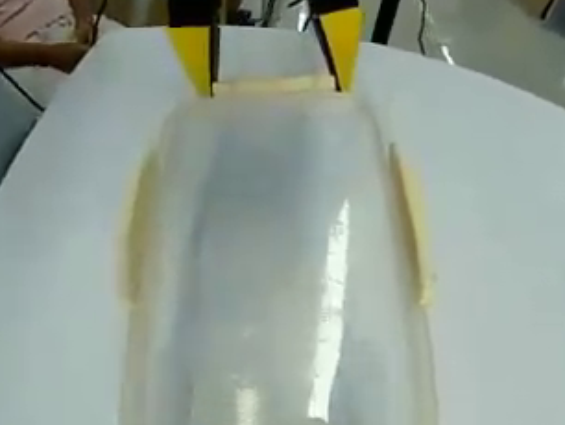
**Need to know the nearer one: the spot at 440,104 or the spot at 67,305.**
spot at 67,305

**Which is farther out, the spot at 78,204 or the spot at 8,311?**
spot at 78,204

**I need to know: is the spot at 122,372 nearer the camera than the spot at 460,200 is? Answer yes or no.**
Yes.

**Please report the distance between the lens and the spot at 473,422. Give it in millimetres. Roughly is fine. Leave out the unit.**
215

